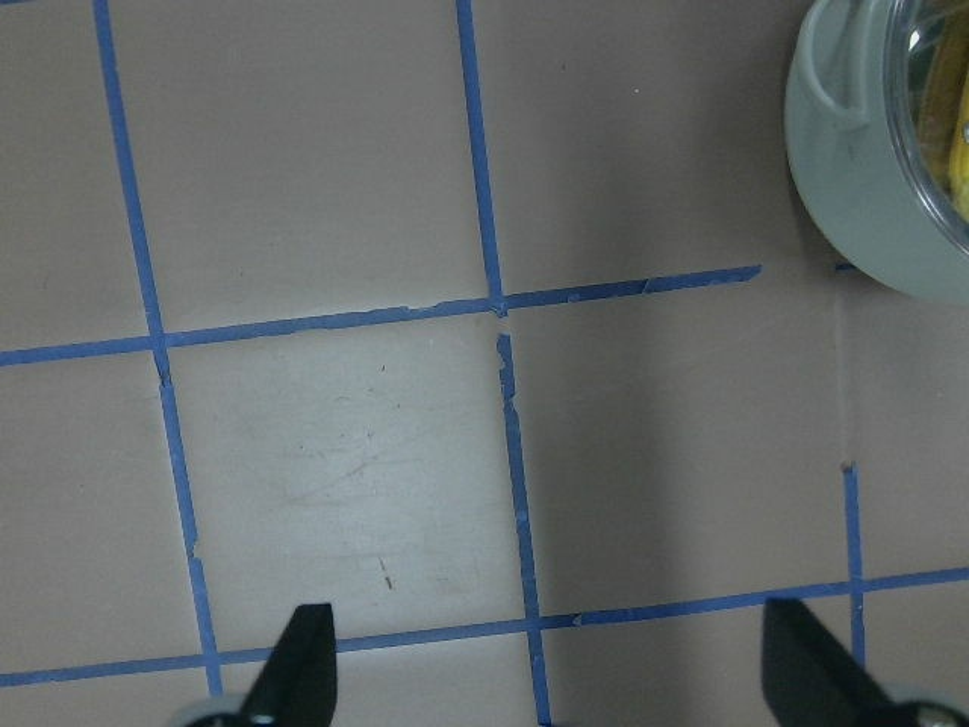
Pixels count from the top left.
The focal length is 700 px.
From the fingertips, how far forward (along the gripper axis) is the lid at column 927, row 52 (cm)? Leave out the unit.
29
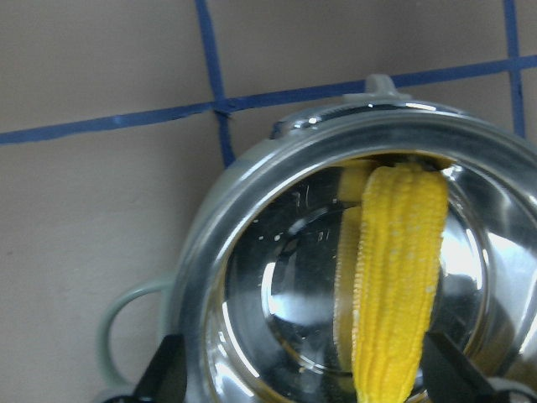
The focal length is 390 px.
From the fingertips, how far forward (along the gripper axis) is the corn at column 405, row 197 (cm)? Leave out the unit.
6
